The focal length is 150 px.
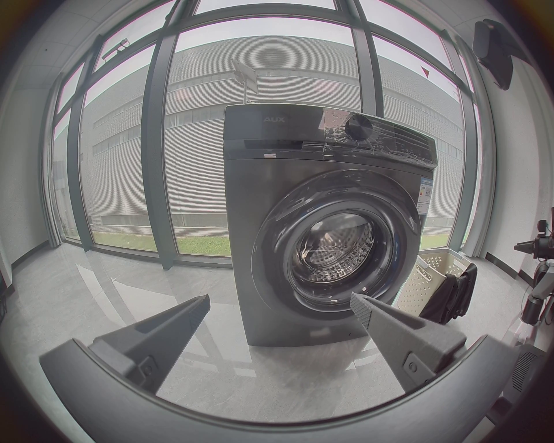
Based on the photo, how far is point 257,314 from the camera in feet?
1.442

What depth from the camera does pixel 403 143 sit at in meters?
0.274

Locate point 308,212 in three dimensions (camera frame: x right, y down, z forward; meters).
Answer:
(0.067, -0.019, 0.312)

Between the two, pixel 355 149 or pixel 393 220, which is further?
pixel 393 220

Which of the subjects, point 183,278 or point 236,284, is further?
point 183,278

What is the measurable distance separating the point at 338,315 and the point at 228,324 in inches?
20.31

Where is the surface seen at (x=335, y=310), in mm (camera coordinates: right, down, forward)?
(197, 298, 437)

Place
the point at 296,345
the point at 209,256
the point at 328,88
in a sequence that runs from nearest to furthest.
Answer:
the point at 296,345, the point at 328,88, the point at 209,256

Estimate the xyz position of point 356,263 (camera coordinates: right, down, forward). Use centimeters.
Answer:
(25.5, 13.5, 43.3)

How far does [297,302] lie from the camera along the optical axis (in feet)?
1.327

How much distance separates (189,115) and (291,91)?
0.697 meters

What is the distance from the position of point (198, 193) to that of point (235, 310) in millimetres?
791

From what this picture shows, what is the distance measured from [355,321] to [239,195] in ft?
1.989

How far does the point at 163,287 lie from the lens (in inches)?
31.66

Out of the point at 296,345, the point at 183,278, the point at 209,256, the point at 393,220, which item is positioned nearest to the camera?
the point at 393,220

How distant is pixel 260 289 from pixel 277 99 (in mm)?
1030

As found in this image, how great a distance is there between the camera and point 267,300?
0.375m

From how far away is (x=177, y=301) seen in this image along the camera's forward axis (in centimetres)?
72.2

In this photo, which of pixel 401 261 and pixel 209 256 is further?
pixel 209 256

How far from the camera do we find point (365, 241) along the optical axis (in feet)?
1.301

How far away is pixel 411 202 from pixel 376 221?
4.11 inches

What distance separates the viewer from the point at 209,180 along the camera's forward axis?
94.4cm

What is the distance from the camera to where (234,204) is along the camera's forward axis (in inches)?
12.96
